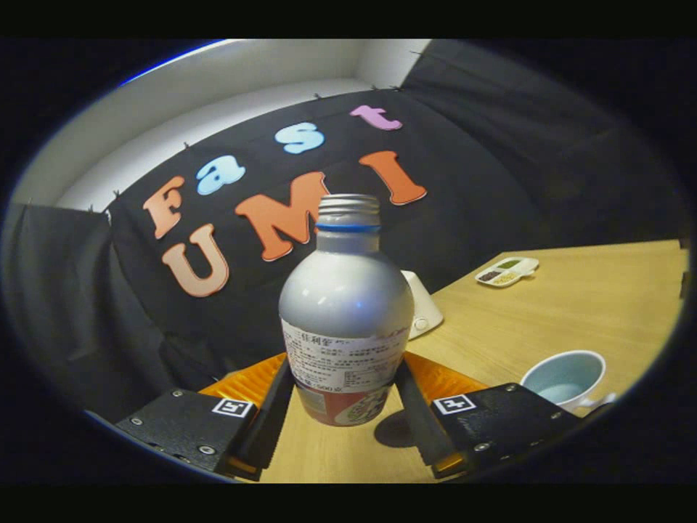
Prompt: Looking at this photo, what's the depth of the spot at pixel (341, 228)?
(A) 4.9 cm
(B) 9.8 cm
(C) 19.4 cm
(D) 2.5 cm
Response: B

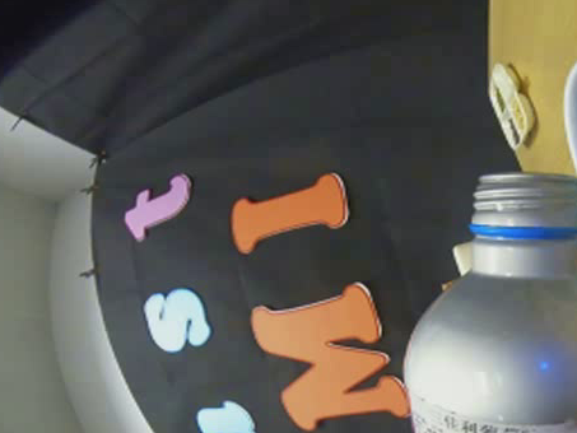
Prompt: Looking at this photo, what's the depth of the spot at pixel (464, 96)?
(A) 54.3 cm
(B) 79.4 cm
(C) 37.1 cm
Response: B

